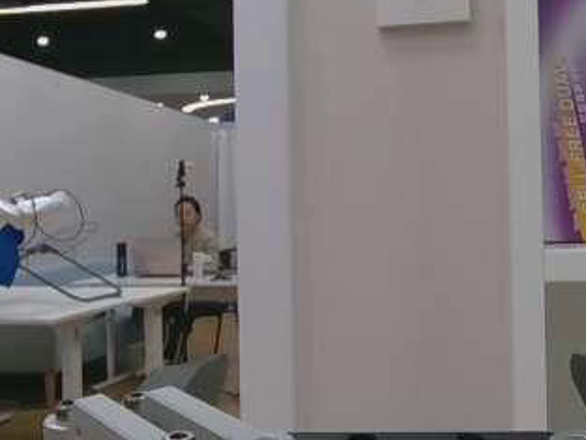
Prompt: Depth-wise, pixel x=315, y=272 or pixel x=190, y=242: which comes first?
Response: pixel x=315, y=272

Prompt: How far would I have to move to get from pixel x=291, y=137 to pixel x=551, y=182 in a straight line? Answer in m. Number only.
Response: 0.296

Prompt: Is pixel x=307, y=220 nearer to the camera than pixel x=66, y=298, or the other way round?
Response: pixel x=307, y=220

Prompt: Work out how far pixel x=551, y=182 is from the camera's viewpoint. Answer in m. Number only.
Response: 0.450

